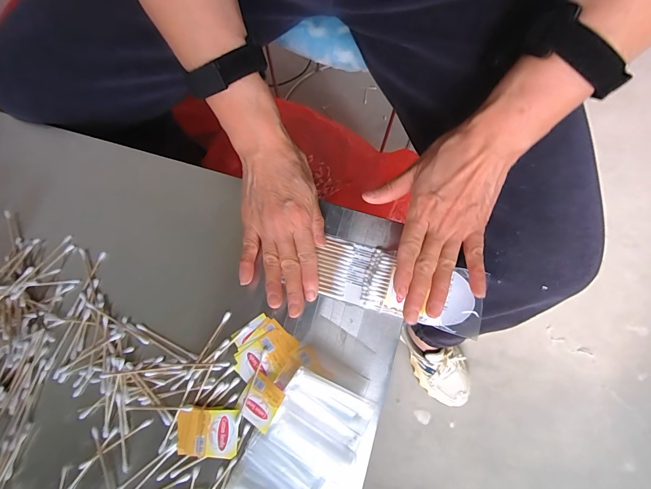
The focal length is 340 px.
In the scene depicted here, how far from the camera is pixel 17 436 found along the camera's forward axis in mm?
317

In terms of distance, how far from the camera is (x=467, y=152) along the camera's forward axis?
280 millimetres

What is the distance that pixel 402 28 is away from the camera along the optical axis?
0.346 meters

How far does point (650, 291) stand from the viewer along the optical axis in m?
0.794

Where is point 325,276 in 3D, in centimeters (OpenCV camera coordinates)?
(0.0, 3.3, 34.4)

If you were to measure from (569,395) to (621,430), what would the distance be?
11.3 centimetres

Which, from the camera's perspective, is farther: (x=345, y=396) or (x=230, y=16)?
(x=345, y=396)

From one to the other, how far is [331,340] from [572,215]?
0.255 metres

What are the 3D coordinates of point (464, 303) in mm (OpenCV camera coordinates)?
(136, 58, 330)

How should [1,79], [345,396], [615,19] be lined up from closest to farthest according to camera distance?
[615,19] → [345,396] → [1,79]

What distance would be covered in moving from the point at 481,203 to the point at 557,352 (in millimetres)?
687

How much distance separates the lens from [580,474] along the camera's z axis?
2.353 feet

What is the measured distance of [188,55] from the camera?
0.270 metres

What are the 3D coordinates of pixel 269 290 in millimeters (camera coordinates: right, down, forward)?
(-54, 44, 324)

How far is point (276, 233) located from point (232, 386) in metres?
0.154

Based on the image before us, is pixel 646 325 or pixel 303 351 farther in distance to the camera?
pixel 646 325

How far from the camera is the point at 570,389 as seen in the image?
75.2 cm

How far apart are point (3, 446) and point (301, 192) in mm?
365

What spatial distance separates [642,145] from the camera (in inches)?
36.24

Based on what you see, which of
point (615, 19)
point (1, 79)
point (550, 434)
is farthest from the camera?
point (550, 434)

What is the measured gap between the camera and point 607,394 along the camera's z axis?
0.740 metres

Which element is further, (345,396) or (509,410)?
(509,410)

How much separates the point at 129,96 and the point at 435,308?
0.411 m
